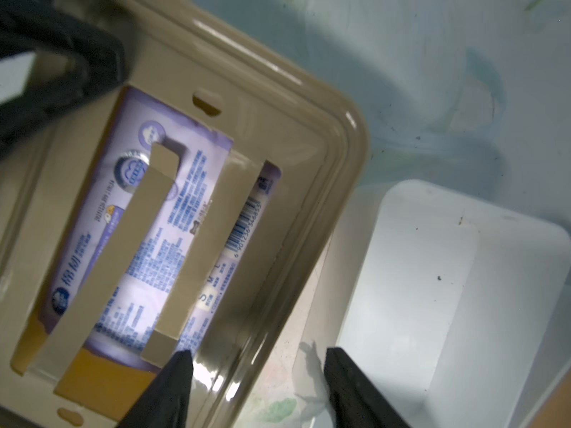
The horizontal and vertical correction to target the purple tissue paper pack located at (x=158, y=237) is 4.8 centimeters left and 2.7 centimeters up.
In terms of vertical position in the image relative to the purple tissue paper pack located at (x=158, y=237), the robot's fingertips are further down.
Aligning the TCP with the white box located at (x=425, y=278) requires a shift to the right.
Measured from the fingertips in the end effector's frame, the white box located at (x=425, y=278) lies 14.7 centimeters right, 4.5 centimeters down and 10.3 centimeters forward.
